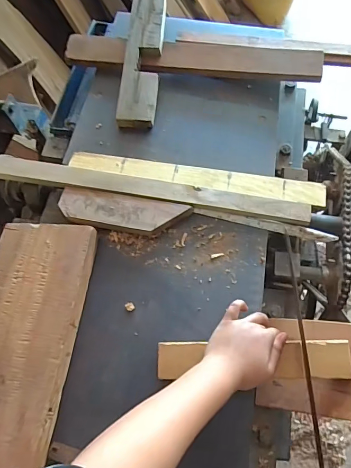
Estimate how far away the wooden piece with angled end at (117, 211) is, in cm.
62.5
